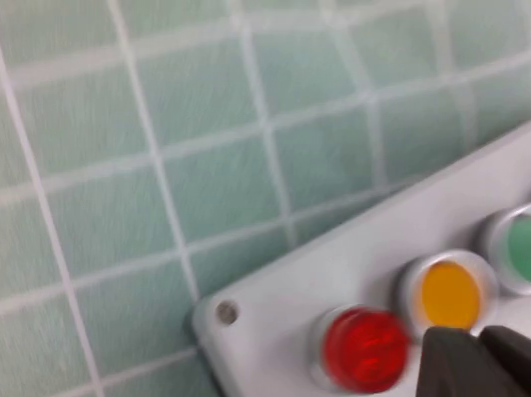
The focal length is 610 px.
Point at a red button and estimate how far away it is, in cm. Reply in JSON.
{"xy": [367, 342], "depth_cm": 17.7}
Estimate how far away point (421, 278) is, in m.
0.19
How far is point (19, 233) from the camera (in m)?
0.24
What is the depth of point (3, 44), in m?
0.24
